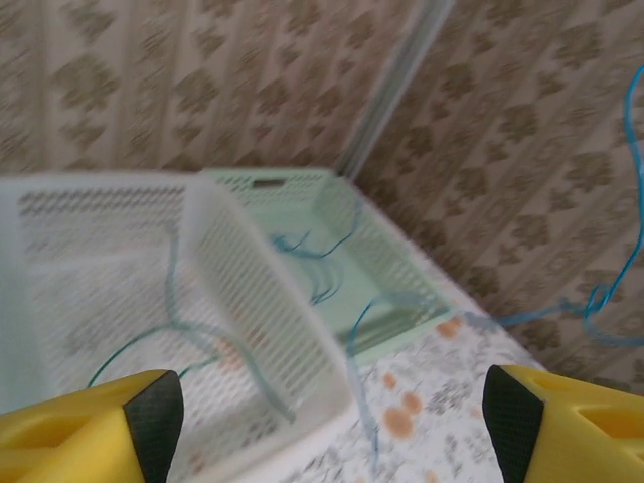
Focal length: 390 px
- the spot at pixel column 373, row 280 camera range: 64.9 cm
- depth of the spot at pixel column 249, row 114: 63.6 cm
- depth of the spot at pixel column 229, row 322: 46.9 cm
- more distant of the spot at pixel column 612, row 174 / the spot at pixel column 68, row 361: The spot at pixel column 612, row 174
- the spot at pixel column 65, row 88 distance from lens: 43.2 cm
